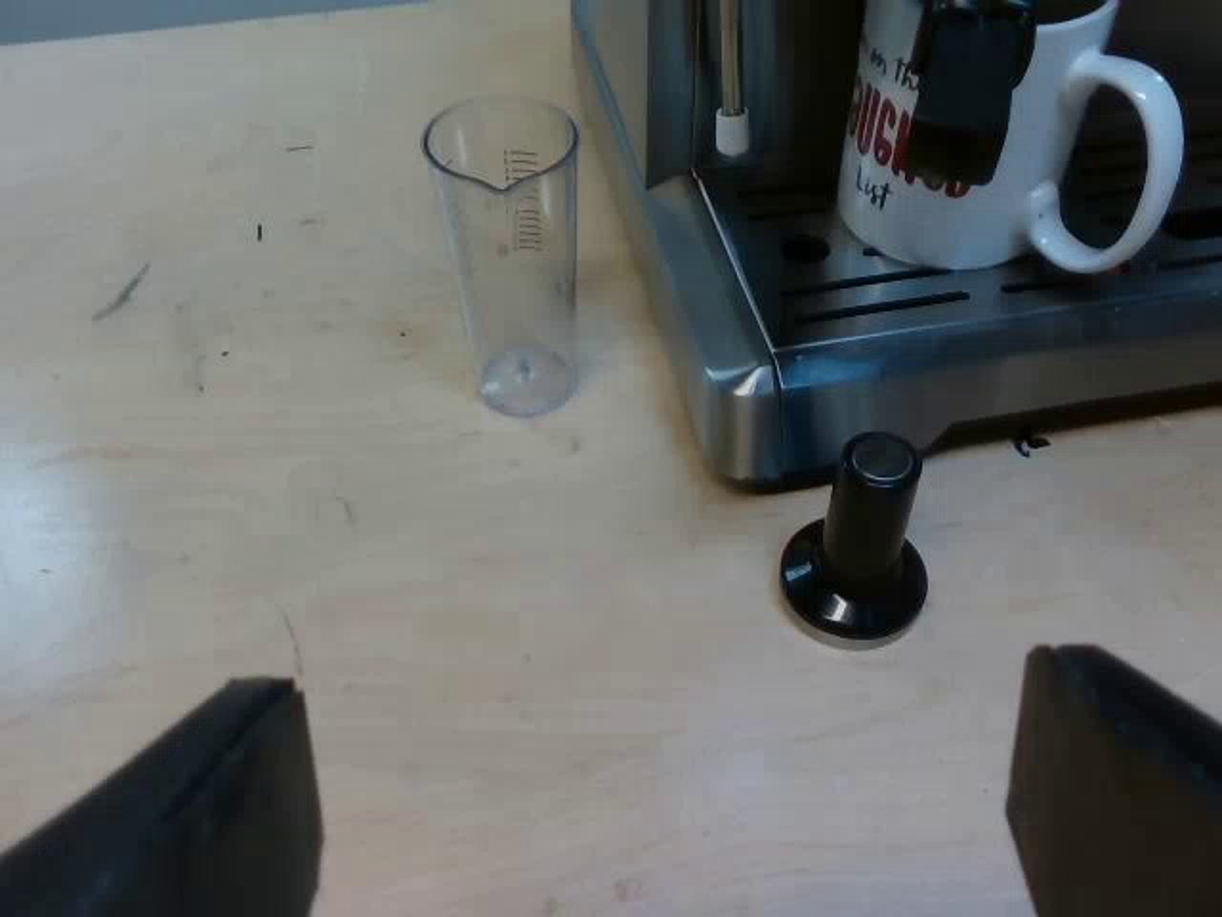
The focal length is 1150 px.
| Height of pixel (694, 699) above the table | 0.0 inches |
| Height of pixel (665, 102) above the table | 3.3 inches |
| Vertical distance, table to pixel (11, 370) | 0.0 inches |
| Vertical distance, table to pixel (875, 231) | 2.6 inches |
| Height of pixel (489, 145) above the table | 3.9 inches |
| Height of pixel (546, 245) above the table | 3.2 inches |
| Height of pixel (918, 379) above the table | 1.8 inches |
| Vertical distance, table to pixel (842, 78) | 3.6 inches |
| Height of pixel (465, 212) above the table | 3.9 inches |
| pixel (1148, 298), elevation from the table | 2.2 inches |
